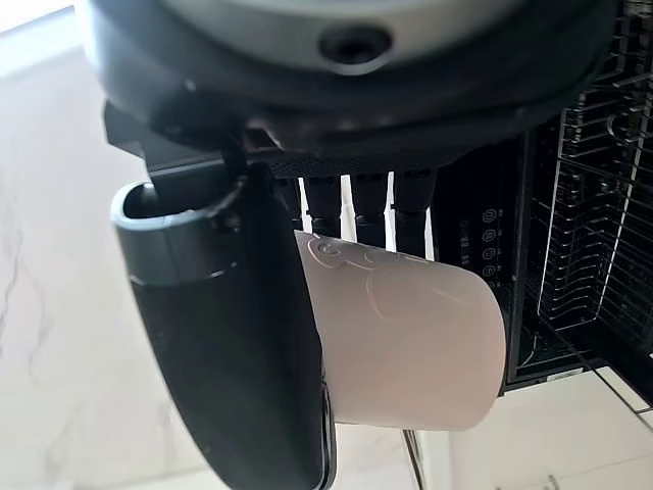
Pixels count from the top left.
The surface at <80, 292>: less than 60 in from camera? Yes.
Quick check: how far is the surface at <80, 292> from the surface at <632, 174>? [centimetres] Somewhere around 88.3 cm.
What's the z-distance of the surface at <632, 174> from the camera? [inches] The surface at <632, 174> sits about 13.9 in away.
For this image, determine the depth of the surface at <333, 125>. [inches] 2.0 in or so.
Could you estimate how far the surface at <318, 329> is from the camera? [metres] 0.097 m.
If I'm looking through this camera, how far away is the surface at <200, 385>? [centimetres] Around 6.2 cm.
